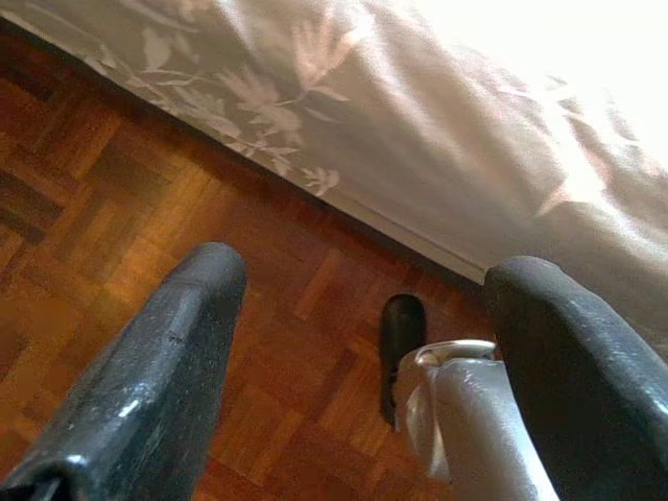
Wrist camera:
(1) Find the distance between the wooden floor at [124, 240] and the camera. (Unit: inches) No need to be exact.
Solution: Around 27 in.
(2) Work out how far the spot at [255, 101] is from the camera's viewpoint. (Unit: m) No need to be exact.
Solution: Around 0.36 m.
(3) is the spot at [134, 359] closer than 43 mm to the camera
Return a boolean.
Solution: False
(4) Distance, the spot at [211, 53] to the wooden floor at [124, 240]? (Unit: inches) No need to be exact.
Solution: Around 18 in.
